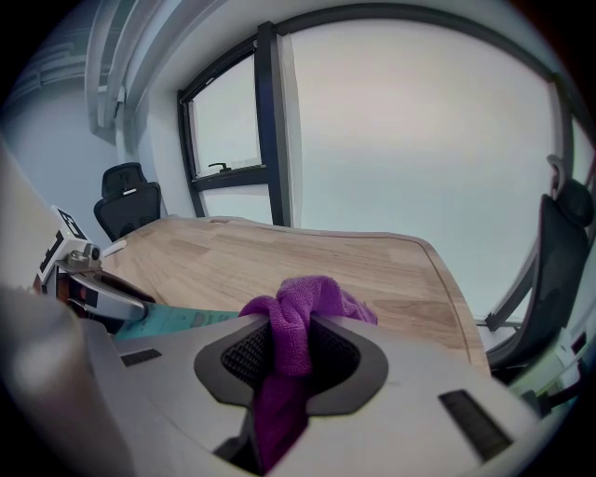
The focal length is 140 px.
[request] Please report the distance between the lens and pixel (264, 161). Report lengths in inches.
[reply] It's about 25.9 inches away.
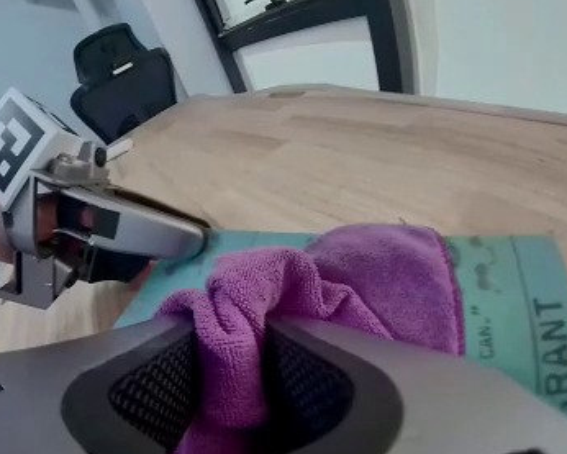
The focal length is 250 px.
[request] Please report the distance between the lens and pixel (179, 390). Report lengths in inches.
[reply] It's about 3.3 inches away.
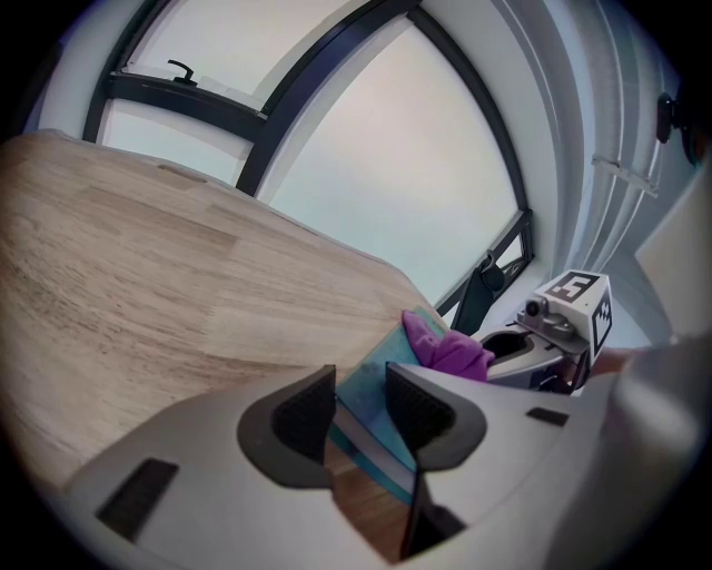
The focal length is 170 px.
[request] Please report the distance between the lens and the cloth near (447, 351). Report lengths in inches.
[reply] It's about 5.2 inches away.
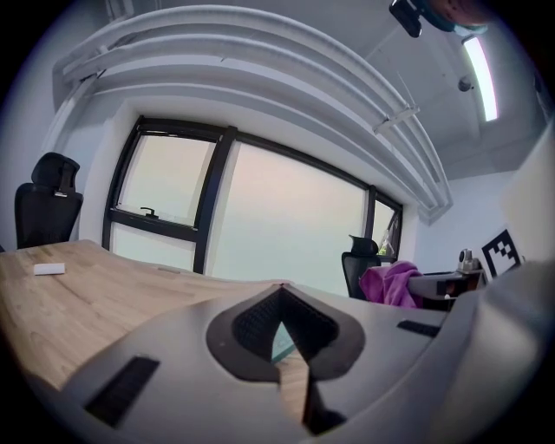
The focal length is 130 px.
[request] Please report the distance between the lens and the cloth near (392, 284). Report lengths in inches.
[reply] It's about 6.5 inches away.
